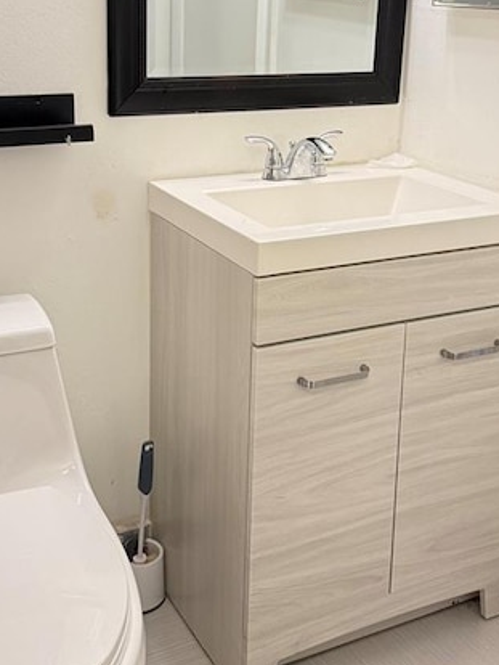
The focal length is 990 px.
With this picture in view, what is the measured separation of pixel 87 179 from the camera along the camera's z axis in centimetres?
197

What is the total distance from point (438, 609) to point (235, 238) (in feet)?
3.29

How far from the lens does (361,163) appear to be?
7.35 feet

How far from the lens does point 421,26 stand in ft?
7.00

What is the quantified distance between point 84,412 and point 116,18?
32.3 inches

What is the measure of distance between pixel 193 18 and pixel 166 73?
0.41 feet

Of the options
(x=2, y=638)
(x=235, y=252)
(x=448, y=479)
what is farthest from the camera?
(x=448, y=479)

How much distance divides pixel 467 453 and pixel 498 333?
252mm

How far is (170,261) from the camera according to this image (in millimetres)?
1987

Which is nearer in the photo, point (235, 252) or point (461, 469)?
point (235, 252)

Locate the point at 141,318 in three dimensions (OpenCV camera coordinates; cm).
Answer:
(-23, -3, 213)

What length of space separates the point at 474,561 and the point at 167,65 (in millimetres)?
1202

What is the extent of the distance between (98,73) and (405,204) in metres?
0.72

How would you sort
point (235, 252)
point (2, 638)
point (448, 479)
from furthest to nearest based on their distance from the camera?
point (448, 479)
point (235, 252)
point (2, 638)

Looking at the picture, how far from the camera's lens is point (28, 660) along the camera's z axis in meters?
1.39

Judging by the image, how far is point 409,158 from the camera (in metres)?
2.25

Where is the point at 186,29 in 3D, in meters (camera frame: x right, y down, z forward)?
(-0.13, -0.61, 1.95)

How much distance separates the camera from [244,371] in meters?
1.74

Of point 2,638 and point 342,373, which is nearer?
point 2,638

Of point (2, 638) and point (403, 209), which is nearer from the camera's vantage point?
point (2, 638)

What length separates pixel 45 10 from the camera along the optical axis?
1826mm

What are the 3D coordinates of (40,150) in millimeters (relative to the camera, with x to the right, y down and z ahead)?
(-408, -356, 1907)

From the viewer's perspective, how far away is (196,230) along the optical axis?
1843 millimetres
